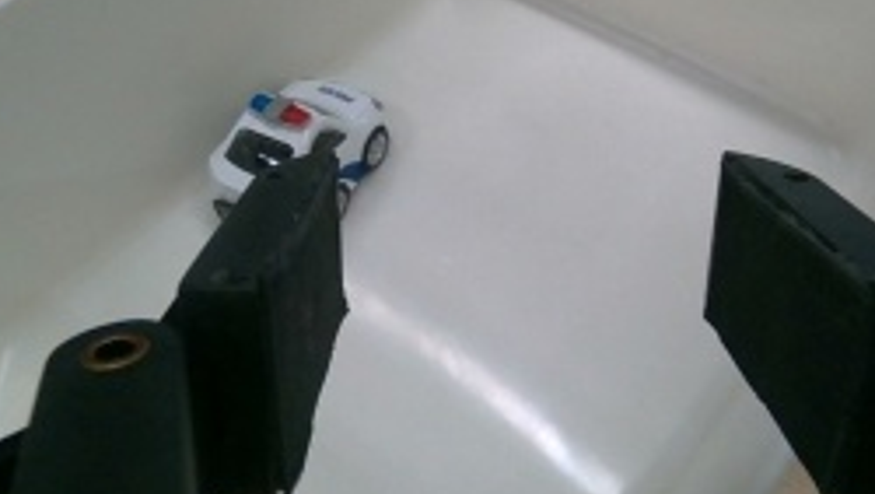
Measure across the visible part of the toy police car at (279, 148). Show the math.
Physical size ~ 5.5 cm
Edges: (217, 150), (385, 145)
Apparent size = sqrt((385 - 217)**2 + (150 - 145)**2) = 168 px
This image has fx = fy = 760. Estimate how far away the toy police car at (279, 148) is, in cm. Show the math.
Distance from the camera = focal length * physical size / apparent size = 760 * 5.5 / 168 = 24.9 cm
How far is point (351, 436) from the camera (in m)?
0.213
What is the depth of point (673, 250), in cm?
24.2
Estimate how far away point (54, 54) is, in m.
0.209
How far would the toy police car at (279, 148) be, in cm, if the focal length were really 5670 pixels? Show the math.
Distance from the camera = focal length * physical size / apparent size = 5670 * 5.5 / 168 = 185.6 cm
